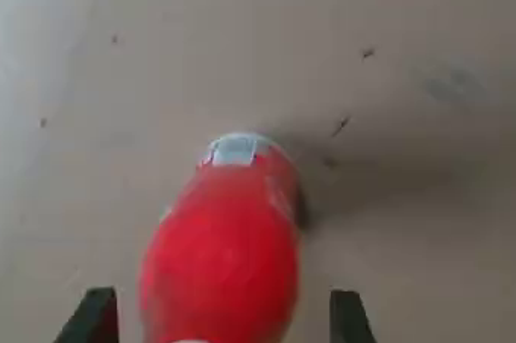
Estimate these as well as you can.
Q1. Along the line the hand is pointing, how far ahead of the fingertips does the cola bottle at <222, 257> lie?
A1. 0.4 in.

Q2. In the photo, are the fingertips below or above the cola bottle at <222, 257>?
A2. Below.

